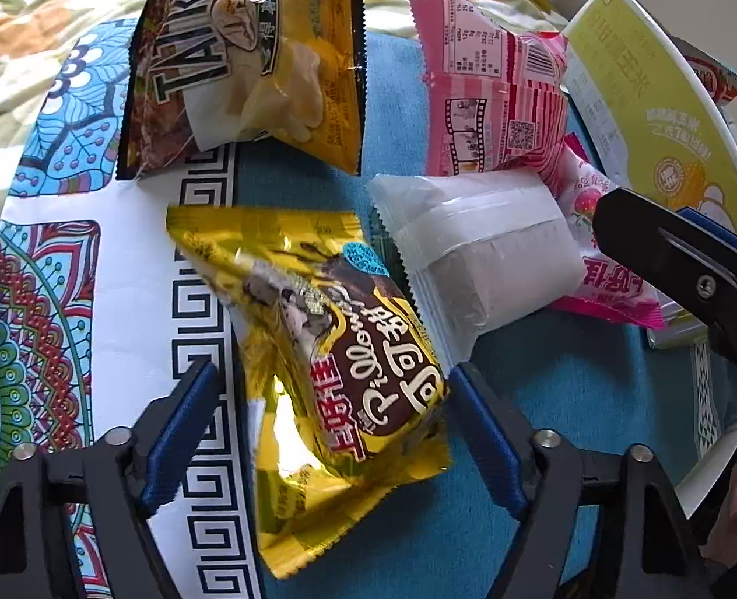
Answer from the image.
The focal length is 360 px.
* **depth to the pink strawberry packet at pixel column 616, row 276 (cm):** 15.7
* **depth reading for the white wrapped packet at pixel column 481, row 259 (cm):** 12.0
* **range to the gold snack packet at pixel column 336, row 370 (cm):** 9.8
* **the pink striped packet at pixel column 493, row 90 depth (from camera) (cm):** 12.9
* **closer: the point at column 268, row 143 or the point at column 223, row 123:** point at column 223, row 123
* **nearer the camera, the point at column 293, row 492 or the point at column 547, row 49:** point at column 293, row 492
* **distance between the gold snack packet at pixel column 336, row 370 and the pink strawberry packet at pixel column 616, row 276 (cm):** 15.5
